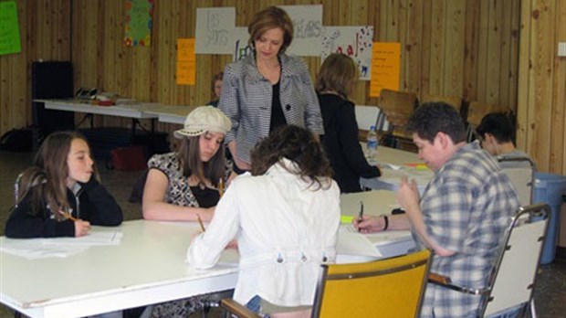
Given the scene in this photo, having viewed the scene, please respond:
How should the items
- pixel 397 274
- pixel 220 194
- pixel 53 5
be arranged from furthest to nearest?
pixel 53 5 > pixel 220 194 > pixel 397 274

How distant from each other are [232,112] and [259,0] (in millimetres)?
5335

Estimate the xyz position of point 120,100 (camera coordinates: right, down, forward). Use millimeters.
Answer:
(-2002, -712, 10789)

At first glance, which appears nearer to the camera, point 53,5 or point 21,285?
point 21,285

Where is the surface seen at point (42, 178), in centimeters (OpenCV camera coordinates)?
(-91, 7, 333)

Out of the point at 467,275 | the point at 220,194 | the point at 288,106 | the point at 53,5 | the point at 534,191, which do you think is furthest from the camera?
the point at 53,5

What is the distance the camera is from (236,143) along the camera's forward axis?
4547mm

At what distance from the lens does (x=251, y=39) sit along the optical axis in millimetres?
4348

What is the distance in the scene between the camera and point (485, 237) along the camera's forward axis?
2984 millimetres

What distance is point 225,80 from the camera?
4.49 metres

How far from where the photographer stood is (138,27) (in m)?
11.2

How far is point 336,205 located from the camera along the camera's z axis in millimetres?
2895

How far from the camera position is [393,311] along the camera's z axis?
258cm

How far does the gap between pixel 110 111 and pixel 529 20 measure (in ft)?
17.7

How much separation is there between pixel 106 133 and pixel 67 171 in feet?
25.1

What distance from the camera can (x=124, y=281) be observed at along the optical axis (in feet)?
8.72

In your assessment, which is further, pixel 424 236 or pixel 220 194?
pixel 220 194

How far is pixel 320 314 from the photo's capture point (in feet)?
7.97

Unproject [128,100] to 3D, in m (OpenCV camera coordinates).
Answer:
(-1.91, -0.72, 10.85)

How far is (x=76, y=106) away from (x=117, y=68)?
4.01 feet

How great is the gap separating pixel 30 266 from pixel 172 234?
0.67m

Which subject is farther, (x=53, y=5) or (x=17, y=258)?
(x=53, y=5)

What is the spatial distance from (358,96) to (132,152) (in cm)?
298
